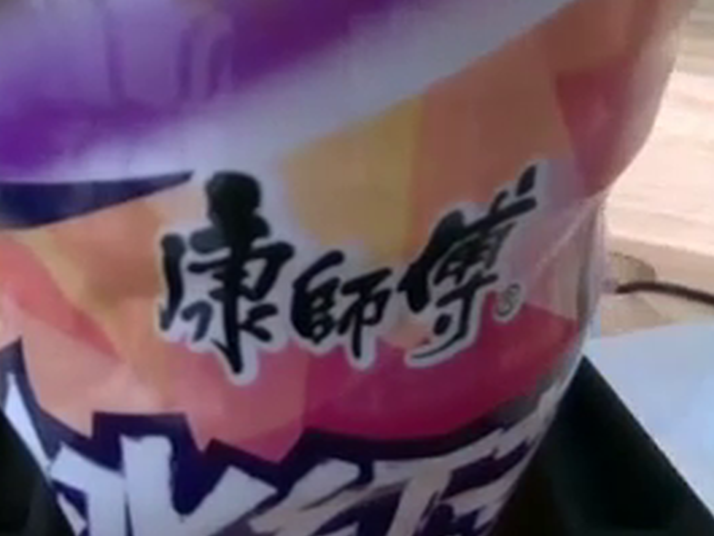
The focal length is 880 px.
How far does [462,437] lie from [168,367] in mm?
25

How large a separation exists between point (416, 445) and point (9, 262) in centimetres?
3.5

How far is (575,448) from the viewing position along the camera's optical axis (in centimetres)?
9.7

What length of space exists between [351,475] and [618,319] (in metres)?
0.357

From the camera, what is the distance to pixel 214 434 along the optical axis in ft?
0.217

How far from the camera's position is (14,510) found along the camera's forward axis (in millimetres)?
82

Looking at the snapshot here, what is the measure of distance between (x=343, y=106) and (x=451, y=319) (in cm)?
2.0

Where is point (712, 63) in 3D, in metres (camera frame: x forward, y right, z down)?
(0.422, 0.153, -0.089)

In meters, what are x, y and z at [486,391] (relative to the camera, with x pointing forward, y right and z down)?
(0.072, 0.010, 0.010)

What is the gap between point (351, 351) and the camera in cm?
6.4

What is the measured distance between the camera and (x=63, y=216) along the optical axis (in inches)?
2.27

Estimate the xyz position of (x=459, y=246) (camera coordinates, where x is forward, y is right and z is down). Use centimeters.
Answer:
(6.3, 0.7, -0.1)

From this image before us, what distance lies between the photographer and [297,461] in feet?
0.225

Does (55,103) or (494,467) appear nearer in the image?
(55,103)

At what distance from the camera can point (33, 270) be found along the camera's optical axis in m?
0.061

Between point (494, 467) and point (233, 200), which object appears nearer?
point (233, 200)

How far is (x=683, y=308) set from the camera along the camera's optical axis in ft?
1.352

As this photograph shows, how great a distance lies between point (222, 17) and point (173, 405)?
0.029 metres

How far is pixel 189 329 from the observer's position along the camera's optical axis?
61 millimetres
